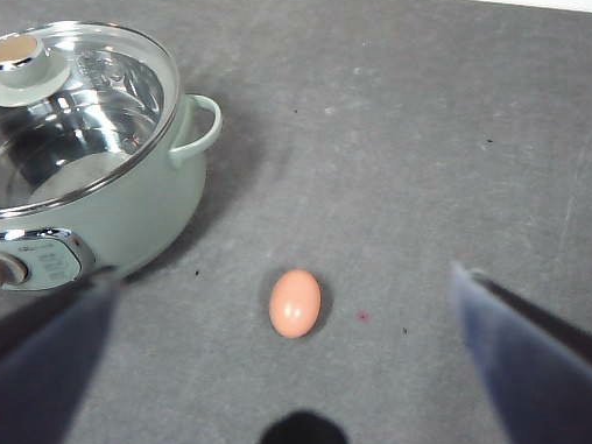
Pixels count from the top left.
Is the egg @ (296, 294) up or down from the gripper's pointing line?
down
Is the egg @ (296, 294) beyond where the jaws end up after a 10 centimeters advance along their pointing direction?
yes
